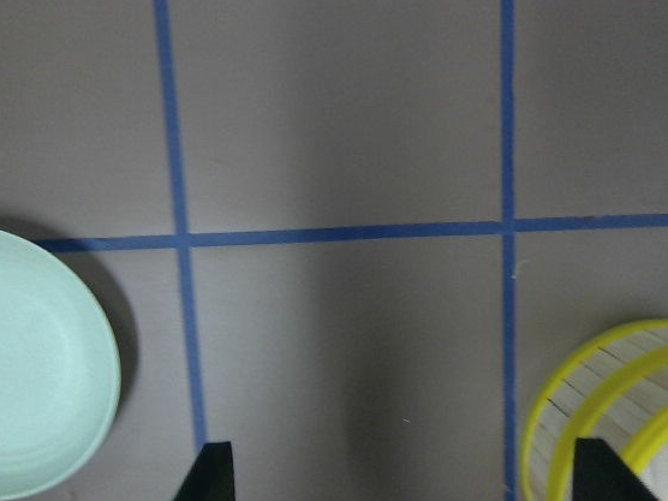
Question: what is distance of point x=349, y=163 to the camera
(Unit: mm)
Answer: 406 mm.

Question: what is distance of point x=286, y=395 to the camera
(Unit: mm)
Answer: 430 mm.

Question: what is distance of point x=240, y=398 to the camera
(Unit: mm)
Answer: 430 mm.

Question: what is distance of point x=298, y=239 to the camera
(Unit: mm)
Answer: 413 mm.

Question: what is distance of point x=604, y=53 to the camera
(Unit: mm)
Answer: 395 mm.

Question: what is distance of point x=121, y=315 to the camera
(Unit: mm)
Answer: 420 mm.

